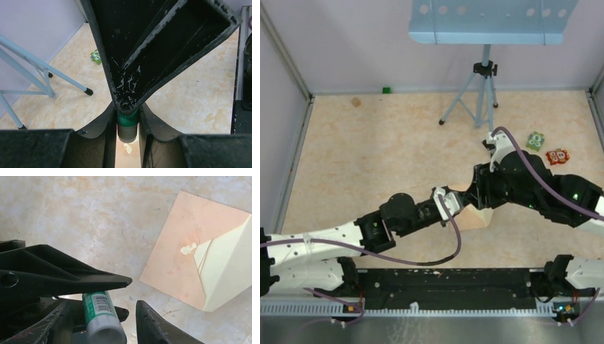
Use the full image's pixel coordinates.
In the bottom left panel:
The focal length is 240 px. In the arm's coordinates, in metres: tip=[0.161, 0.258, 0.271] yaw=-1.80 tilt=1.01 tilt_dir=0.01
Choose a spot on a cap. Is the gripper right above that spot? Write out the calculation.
Cap: at (106, 339)
Going straight down, the gripper lands at: (104, 304)
Offset right in the picture ≈ 0.013 m
Offset up in the picture ≈ -0.015 m
Picture right, in the arm's axes = (cos(yaw), sin(yaw)) = (cos(-1.80), sin(-1.80)) = (-0.227, -0.974)
Picture up, in the arm's axes = (-sin(yaw), cos(yaw)) = (0.974, -0.227)
Move = offset right · picture right + offset up · picture up = 0.013 · (-0.227, -0.974) + (-0.015) · (0.974, -0.227) = (-0.018, -0.009) m
New position = tip + move = (0.161, 0.258) + (-0.018, -0.009) = (0.143, 0.249) m
Length of the move = √((-0.018)² + (-0.009)²) = 0.02012 m
Lined up (within 0.02 m)? 0.02012 ≥ 0.02, so no
